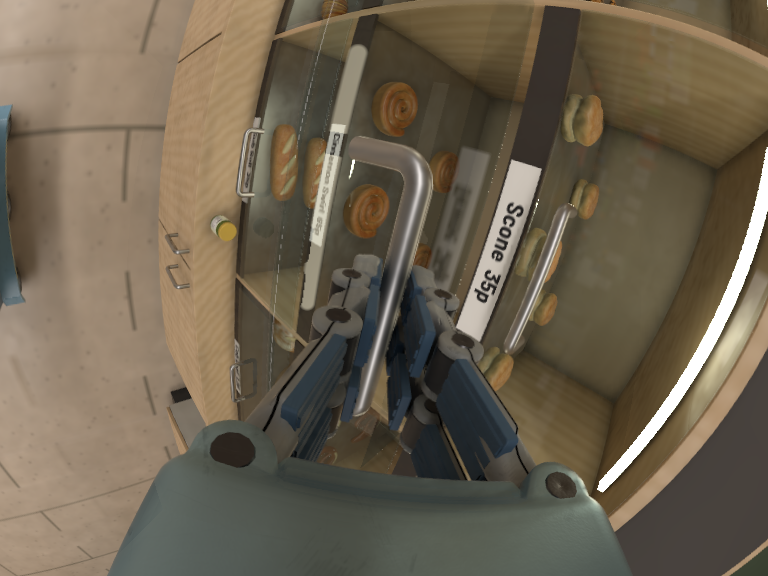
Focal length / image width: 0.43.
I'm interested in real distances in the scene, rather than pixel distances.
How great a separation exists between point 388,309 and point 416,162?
0.214 feet

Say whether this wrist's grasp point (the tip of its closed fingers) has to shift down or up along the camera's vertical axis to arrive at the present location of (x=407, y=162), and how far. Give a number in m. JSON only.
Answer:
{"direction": "up", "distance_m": 0.066}

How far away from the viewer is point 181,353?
3.390 feet

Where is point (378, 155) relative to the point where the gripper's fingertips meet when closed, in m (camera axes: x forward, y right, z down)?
(-0.015, -0.002, -0.073)

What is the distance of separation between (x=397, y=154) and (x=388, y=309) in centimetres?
6.8

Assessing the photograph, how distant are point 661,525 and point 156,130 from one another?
1.688 m

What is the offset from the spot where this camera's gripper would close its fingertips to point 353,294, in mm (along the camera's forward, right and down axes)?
(-34, -10, -13)

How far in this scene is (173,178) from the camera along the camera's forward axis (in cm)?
82.1

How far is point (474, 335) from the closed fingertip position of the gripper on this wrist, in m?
0.242

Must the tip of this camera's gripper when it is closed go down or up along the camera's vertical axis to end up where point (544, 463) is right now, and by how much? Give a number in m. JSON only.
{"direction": "down", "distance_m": 0.021}

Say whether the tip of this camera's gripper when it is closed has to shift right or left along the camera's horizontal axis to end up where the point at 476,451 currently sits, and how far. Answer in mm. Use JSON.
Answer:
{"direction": "right", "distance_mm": 23}

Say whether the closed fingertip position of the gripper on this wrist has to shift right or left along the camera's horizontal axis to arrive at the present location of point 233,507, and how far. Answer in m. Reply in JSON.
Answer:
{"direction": "left", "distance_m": 0.020}

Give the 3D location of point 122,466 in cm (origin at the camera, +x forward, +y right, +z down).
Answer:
(135.5, -162.2, 110.7)

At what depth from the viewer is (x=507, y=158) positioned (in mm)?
724

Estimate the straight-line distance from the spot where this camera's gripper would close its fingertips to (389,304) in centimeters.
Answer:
0.9

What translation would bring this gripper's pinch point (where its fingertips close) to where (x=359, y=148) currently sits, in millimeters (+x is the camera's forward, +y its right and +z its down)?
(-10, -11, -78)

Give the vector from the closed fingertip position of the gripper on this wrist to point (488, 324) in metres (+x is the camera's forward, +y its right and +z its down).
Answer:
(0.202, 0.116, 0.025)

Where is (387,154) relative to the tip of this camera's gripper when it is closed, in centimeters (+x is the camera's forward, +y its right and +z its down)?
(-1.8, 0.2, -7.2)

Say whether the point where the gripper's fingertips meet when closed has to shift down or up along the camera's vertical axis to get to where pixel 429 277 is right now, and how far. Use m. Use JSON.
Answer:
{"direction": "up", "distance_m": 0.020}

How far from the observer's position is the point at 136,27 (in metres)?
0.677
